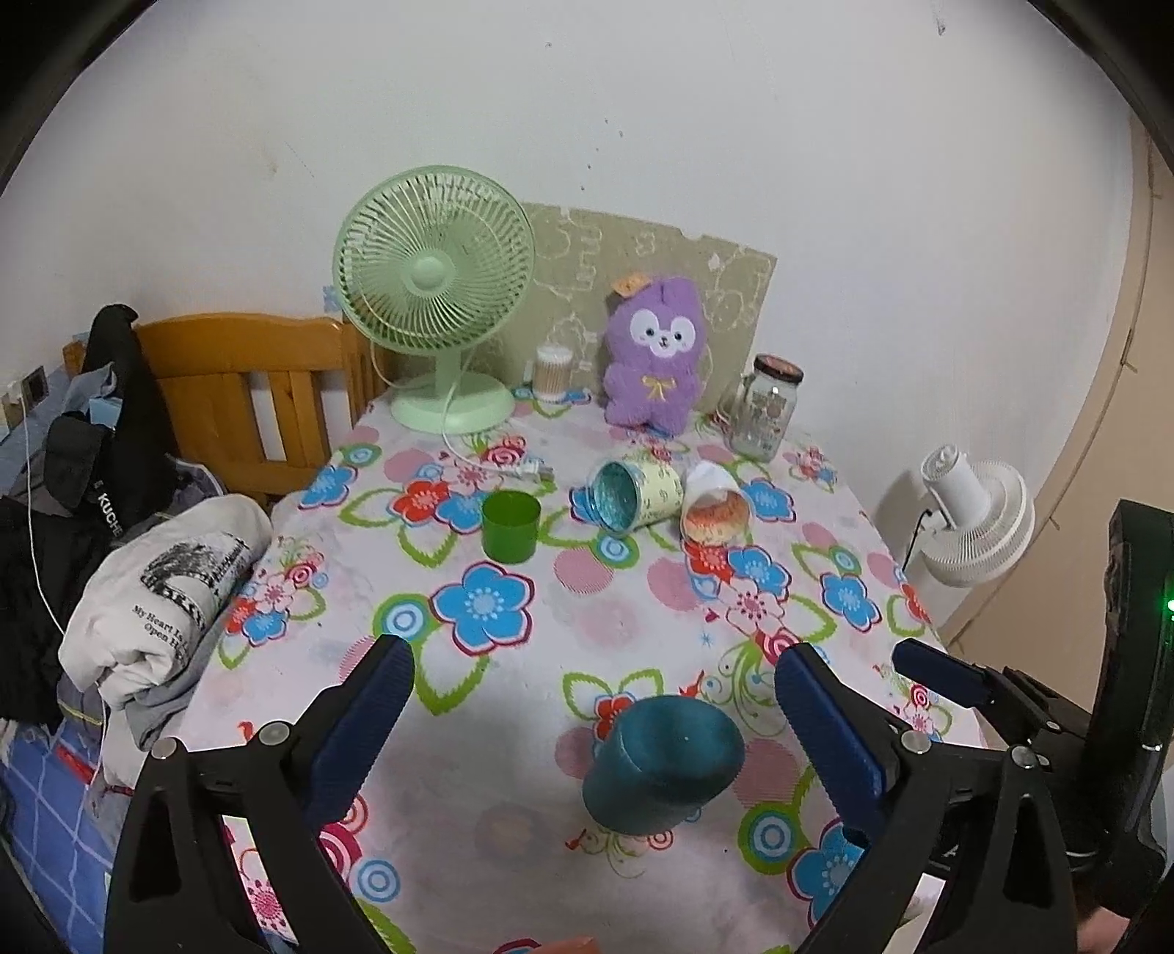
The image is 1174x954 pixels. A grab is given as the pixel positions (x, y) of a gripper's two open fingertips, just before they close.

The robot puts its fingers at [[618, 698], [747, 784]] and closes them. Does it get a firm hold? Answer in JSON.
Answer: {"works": true}

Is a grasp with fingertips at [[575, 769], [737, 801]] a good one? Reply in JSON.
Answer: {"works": true}

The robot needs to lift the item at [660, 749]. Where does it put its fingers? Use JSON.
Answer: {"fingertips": [[580, 776], [743, 777]]}

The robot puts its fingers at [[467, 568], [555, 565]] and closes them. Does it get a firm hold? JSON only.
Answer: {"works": false, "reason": "slips"}

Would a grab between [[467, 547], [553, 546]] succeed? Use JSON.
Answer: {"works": true}

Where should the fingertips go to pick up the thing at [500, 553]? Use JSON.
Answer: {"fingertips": [[470, 550], [551, 547]]}

